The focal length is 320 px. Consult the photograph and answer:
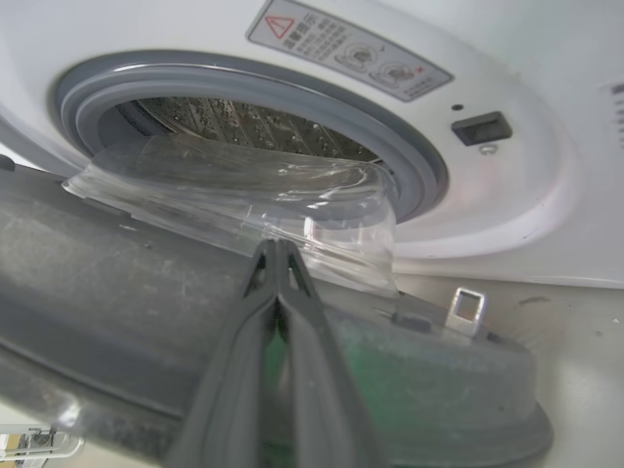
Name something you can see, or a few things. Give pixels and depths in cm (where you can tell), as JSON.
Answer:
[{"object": "metal latch hook", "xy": [465, 309]}, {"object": "warning label", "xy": [348, 48], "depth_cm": 13.1}, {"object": "glass bowl", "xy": [247, 189]}, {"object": "grey gasket", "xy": [247, 82], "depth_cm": 16.0}]

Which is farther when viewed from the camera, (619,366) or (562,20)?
(619,366)

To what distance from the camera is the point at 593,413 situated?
0.473m

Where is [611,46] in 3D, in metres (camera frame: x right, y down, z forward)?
(0.082, -0.052, 0.093)

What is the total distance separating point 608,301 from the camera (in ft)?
1.630

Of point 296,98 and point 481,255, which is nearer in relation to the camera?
point 296,98

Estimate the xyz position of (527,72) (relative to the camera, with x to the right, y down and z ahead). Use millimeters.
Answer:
(75, -57, 119)

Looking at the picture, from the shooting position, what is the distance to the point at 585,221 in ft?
0.780

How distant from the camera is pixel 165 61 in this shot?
15.5 cm

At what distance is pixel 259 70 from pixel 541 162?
0.523 ft

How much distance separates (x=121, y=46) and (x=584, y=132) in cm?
21.5

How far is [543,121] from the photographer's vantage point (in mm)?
150

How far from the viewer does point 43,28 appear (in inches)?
5.42

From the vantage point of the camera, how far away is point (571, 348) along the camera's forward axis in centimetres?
51.0

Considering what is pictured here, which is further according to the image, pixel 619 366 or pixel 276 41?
pixel 619 366

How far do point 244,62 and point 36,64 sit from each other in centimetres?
13.3

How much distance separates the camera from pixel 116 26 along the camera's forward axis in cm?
13.6

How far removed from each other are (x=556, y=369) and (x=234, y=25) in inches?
24.67
